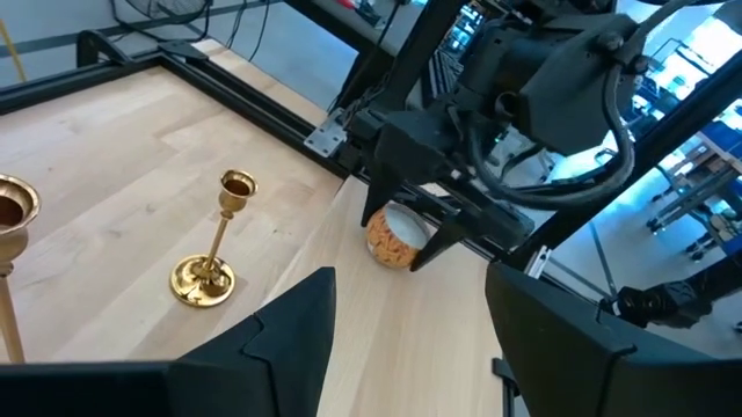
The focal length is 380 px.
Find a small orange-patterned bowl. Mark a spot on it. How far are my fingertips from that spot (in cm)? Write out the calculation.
Where the fingertips would meet: pixel (408, 277), depth ≈ 11.0 cm
Small orange-patterned bowl: pixel (398, 233), depth ≈ 34.6 cm
Forward = object depth - fingertip depth = 34.6 - 11.0 = 23.6 cm
Right of the fingertips ≈ 1.2 cm
Down from the fingertips ≈ 0.0 cm
Straight-line distance = √(forward² + right² + down²) = √(23.6² + 1.2² + 0.0²) = 23.6 cm
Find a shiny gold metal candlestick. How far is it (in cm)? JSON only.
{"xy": [202, 276], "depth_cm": 41.2}
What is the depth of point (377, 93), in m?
0.611
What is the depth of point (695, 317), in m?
0.660
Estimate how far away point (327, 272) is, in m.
0.099
